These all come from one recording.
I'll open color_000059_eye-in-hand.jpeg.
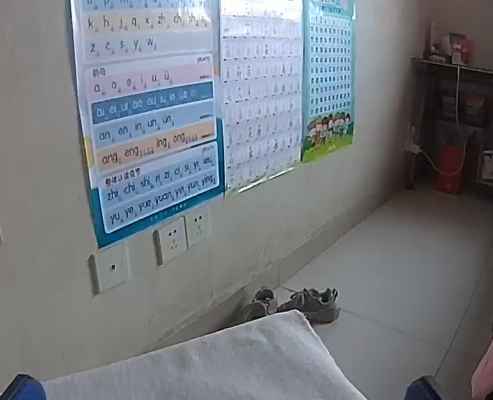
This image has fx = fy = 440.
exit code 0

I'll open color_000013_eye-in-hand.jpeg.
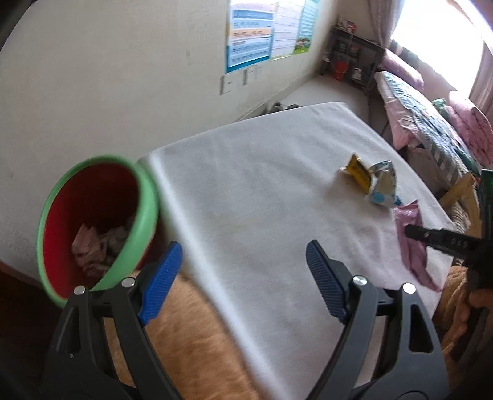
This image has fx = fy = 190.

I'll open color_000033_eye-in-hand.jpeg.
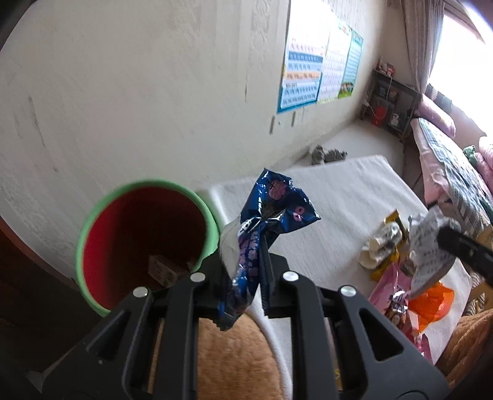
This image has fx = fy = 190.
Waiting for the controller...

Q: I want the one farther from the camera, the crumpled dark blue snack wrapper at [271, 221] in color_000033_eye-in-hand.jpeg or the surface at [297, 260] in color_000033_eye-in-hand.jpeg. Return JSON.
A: {"estimate": "surface at [297, 260] in color_000033_eye-in-hand.jpeg"}
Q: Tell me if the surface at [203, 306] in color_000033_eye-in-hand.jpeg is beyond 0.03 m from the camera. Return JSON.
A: {"estimate": true}
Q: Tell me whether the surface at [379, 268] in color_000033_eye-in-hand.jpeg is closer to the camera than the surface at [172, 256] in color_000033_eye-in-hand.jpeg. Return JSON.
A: {"estimate": true}
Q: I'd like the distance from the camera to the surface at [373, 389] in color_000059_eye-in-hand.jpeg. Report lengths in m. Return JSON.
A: {"estimate_m": 0.993}
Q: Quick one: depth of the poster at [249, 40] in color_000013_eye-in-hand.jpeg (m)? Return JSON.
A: {"estimate_m": 0.637}
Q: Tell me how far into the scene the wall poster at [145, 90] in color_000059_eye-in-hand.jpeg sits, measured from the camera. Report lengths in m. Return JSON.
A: {"estimate_m": 0.867}
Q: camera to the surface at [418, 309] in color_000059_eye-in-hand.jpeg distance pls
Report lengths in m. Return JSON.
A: {"estimate_m": 1.310}
